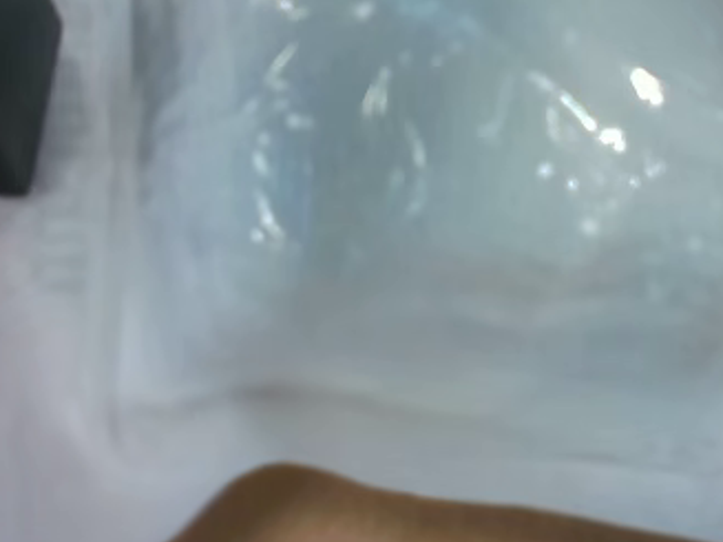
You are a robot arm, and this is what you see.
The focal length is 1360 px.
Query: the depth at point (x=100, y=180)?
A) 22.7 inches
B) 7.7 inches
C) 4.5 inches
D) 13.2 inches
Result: C) 4.5 inches
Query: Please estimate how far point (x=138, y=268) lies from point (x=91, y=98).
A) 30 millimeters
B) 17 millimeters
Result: B) 17 millimeters
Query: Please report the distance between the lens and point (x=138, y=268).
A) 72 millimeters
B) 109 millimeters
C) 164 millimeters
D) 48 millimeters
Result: B) 109 millimeters
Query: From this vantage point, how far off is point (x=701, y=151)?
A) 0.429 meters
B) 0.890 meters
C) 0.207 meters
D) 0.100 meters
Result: D) 0.100 meters
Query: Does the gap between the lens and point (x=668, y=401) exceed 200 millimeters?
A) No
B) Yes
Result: A) No
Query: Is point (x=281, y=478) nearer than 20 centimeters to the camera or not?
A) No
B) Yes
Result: B) Yes
